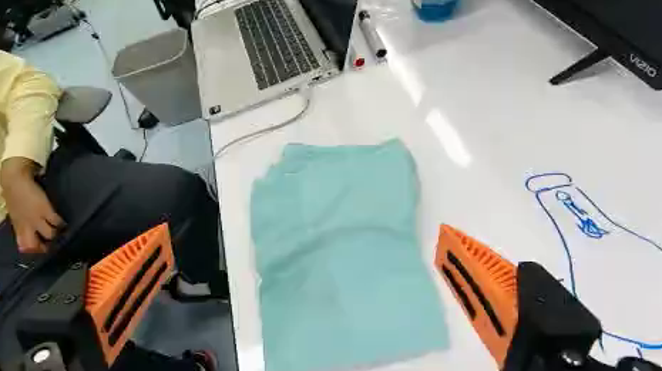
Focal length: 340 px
width of the green towel at <349, 300> in scene ... 166 mm
estimated depth of the green towel at <349, 300> ... 312 mm
distance camera to the laptop at <282, 41> ... 597 mm
